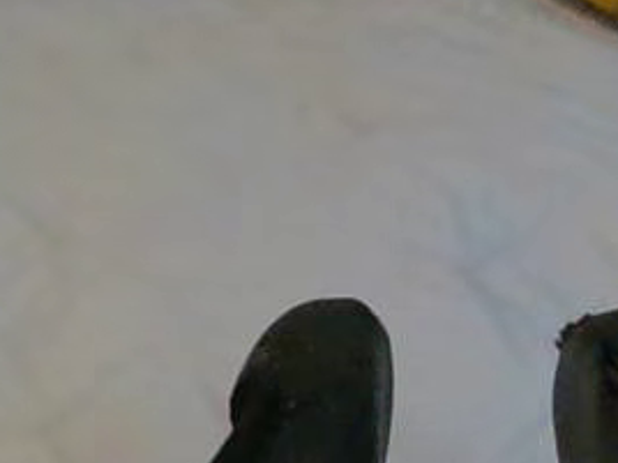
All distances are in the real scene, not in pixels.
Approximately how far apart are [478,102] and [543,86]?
0.165ft

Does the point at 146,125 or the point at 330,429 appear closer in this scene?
the point at 330,429

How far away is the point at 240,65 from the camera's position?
65.5cm

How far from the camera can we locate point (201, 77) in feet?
2.097

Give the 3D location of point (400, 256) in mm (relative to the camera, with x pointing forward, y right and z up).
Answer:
(477, 46, -13)

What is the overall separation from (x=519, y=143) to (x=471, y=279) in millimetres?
133

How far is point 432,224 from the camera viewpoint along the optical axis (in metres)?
0.496

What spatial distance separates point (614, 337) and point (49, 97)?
57.5 cm

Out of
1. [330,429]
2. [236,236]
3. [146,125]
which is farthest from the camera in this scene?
[146,125]

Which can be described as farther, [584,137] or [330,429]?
[584,137]

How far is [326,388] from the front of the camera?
0.079 metres

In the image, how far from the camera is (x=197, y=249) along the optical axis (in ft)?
1.591

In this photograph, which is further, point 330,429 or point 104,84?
point 104,84

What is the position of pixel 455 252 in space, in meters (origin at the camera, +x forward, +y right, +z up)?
(0.478, 0.075, -0.011)

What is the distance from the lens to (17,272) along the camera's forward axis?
0.473 m

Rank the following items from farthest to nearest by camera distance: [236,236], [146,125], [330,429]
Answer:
[146,125], [236,236], [330,429]

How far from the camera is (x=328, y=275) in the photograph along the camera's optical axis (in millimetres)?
467

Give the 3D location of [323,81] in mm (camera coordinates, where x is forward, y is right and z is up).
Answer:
(630, 11, 97)

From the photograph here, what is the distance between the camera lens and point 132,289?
0.462 metres

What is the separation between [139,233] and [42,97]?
6.67 inches

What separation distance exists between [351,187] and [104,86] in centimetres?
19.8

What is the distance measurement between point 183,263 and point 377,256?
9.6 centimetres

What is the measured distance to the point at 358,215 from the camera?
50.6cm
